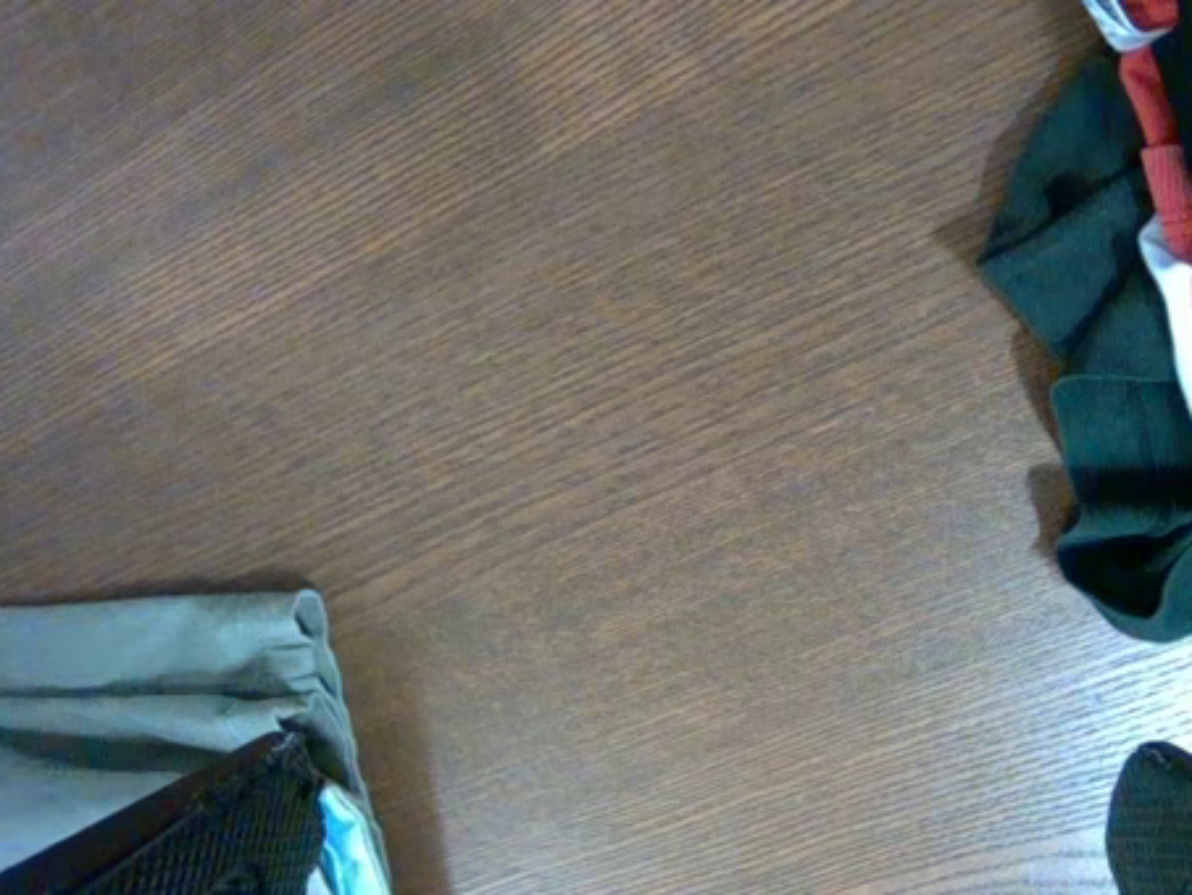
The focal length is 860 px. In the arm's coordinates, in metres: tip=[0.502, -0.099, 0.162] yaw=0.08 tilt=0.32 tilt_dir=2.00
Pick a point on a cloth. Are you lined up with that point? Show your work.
Cloth: pixel (1151, 548)
Where the gripper would land: (779, 516)
Offset right in the picture ≈ 0.106 m
Offset up in the picture ≈ -0.004 m
Picture right, in the arm's axes = (cos(yaw), sin(yaw)) = (cos(0.08), sin(0.08)) = (0.997, 0.080)
Picture up, in the arm's axes = (-sin(yaw), cos(yaw)) = (-0.080, 0.997)
Move = offset right × picture right + offset up × picture up = 0.106 × (0.997, 0.080) + (-0.004) × (-0.080, 0.997) = (0.106, 0.004) m
New position = tip + move = (0.502, -0.099) + (0.106, 0.004) = (0.608, -0.095) m
Length of the move = √(0.106² + 0.004²) = 0.106 m
Lined up (within 0.02 m)? 0.106 ≥ 0.02, so no
